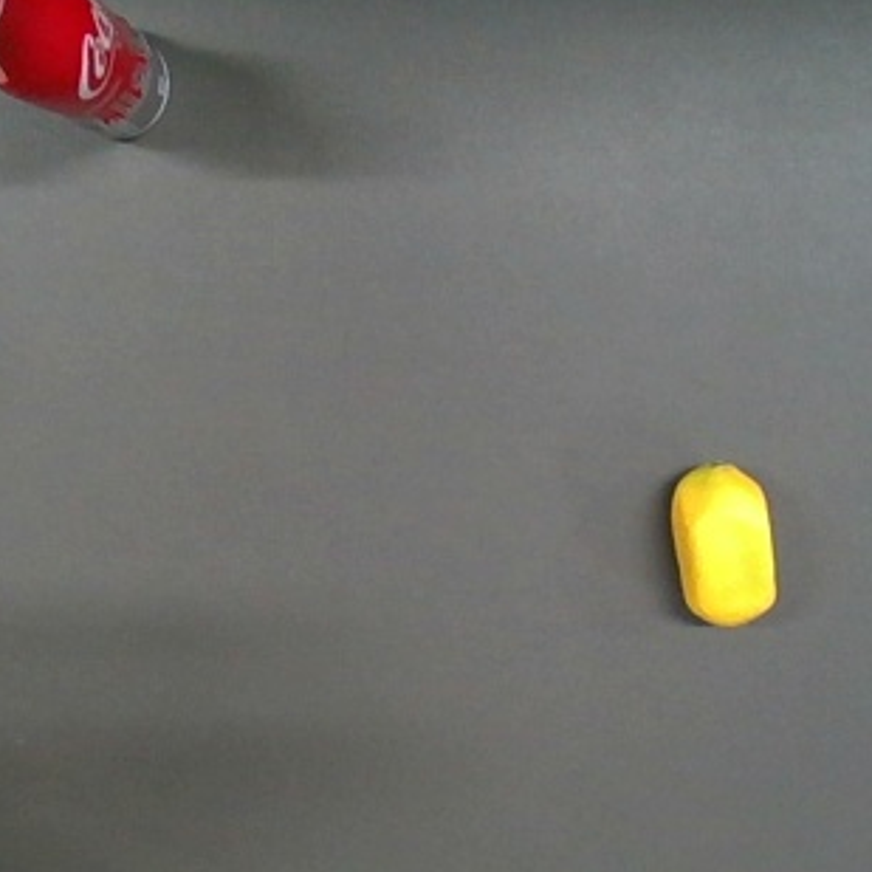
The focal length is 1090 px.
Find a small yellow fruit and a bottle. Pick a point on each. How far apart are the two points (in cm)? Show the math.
Small yellow fruit: at (718, 503), depth ≈ 51.9 cm
Bottle: at (32, 29), depth ≈ 39.3 cm
Gap across the image ≈ 33.2 cm
Depth gap = 51.9 - 39.3 = 12.6 cm
Distance = sqrt(gap across the image^2 + depth gap^2) = sqrt(33.2^2 + 12.6^2) = 35.5 cm
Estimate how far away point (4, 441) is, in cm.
57.2
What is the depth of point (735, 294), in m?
0.54
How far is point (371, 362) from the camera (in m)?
0.55
